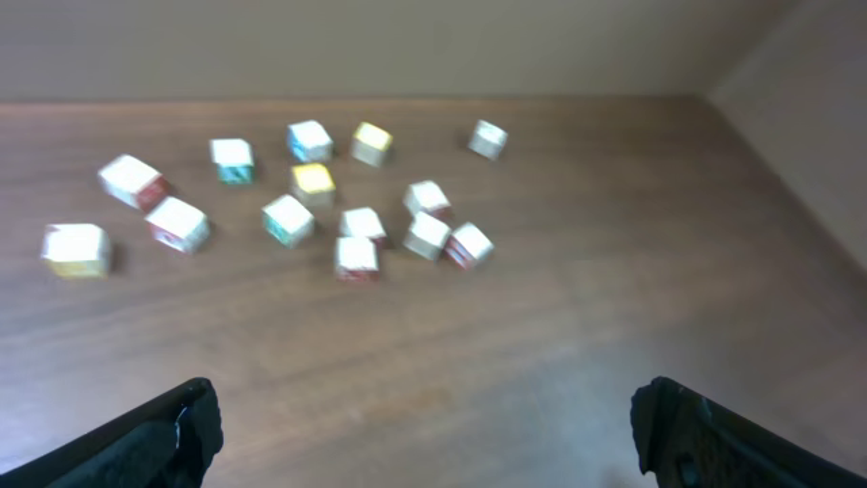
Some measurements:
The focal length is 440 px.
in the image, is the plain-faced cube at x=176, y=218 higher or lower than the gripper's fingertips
In the image, the plain-faced cube at x=176, y=218 appears higher than the gripper's fingertips.

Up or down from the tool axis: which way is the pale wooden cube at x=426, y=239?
In the end effector's frame, pointing straight at the pale wooden cube at x=426, y=239 requires the gripper to move down.

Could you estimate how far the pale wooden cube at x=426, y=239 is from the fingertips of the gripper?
The distance separating the pale wooden cube at x=426, y=239 from the fingertips is 0.347 m.

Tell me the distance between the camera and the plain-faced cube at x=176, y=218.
The distance between the camera and the plain-faced cube at x=176, y=218 comes out to 0.371 m.

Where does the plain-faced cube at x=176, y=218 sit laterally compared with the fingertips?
The side-to-side move that centers the gripper on the plain-faced cube at x=176, y=218 is 0.218 m to the left.

